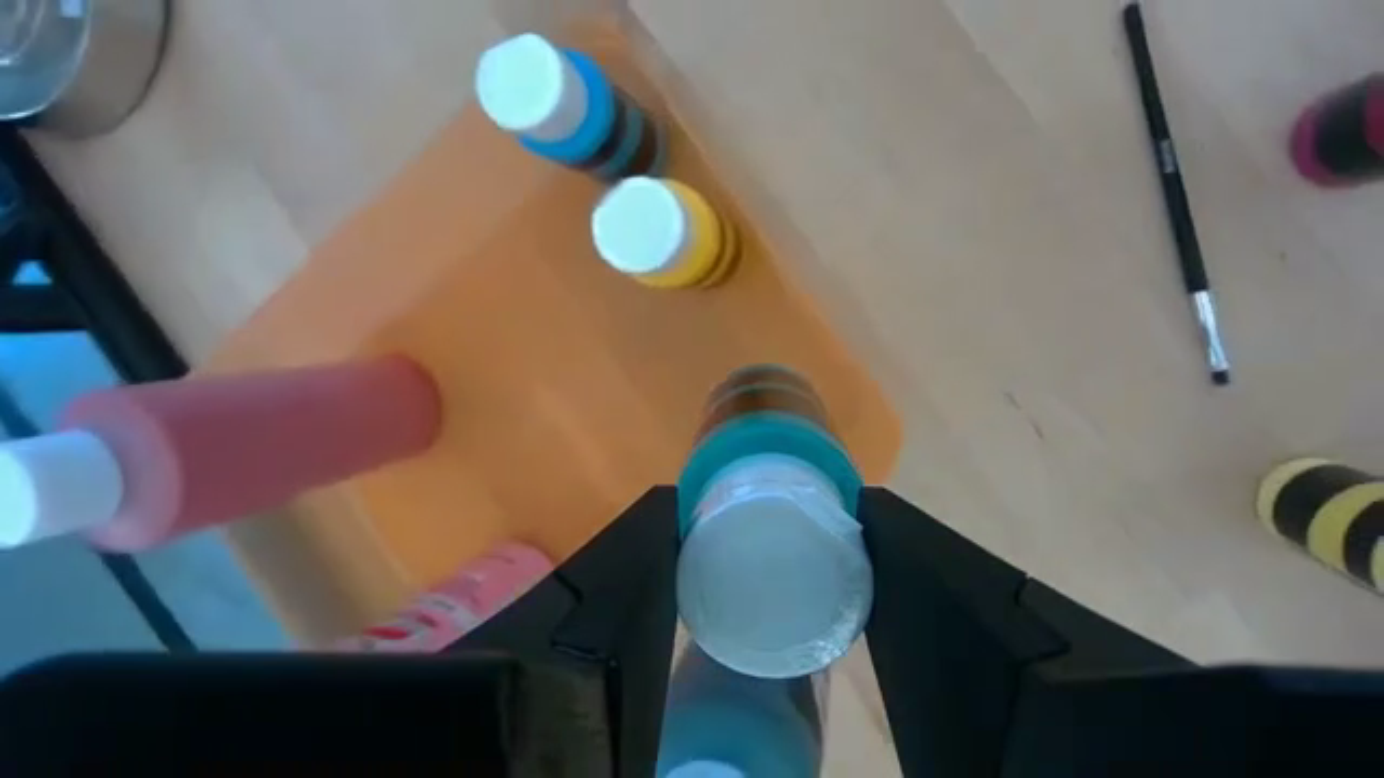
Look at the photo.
Query: Say the white cap at (59, 467) is blown rightward. Does it drift toward the middle or the edge of the image?
Result: the middle
Query: Trimming the picture from its left side, which would disappear sooner: the small bottle at (550, 98) or the white cap at (59, 467)?
Result: the white cap
